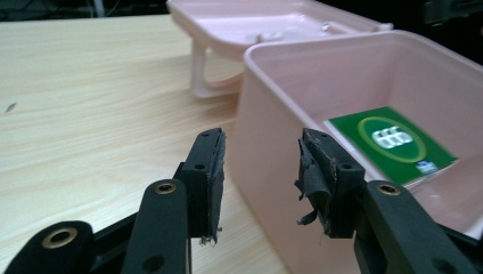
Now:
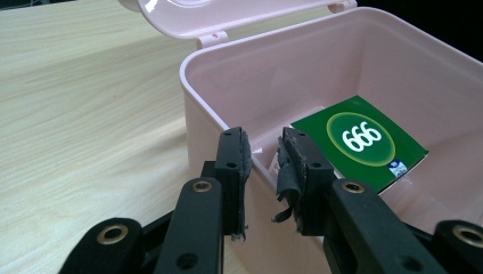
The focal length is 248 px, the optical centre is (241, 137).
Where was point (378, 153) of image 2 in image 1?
[408, 152]
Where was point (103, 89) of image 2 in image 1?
[157, 85]
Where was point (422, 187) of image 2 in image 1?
[450, 205]
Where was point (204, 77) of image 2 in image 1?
[259, 67]
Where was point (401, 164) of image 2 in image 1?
[431, 164]
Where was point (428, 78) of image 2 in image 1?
[458, 96]
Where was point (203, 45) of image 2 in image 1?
[263, 40]
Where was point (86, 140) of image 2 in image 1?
[140, 123]
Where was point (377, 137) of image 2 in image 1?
[408, 139]
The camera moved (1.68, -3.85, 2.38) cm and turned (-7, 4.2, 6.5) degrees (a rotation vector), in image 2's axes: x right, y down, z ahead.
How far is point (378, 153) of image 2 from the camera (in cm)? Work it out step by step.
Match in image 1: (408, 152)
Lens distortion: small
Without the rotation = (408, 152) rotated by (7, -4.2, -6.5) degrees = (382, 104)
Shift in y = 104 - 153 = -49 px
Pixels from centre = 104 - 137 = -33 px
Depth = (focal length * move down - pixels from centre * move ahead) / shift = (248 * (-3.85) - (-33) * 2.38) / (-49) = (-954.8 - (-78.54)) / (-49) = -876.26 / (-49) = 17.9 cm
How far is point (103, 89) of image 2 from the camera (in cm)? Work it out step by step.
Match in image 1: (157, 85)
Lens distortion: small
Without the rotation = (157, 85) rotated by (7, -4.2, -6.5) degrees = (126, 62)
Shift in y = 62 - 89 = -27 px
Pixels from centre = 62 - 137 = -75 px
Depth = (focal length * move down - pixels from centre * move ahead) / shift = (248 * (-3.85) - (-75) * 2.38) / (-27) = (-954.8 - (-178.5)) / (-27) = -776.3 / (-27) = 28.8 cm
